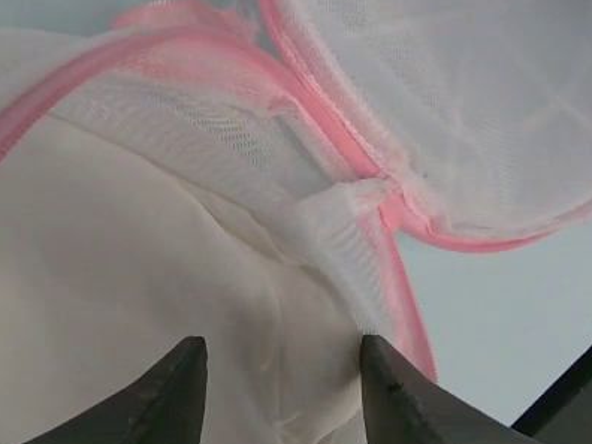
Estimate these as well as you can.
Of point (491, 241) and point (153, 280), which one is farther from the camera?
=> Point (491, 241).
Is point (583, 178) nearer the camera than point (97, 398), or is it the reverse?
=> Point (97, 398).
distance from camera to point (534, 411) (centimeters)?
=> 24.5 centimeters.
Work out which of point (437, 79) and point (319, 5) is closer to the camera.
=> Point (319, 5).
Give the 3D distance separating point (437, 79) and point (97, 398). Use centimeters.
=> 15.5 centimeters.
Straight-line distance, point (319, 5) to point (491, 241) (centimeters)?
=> 9.4 centimeters.
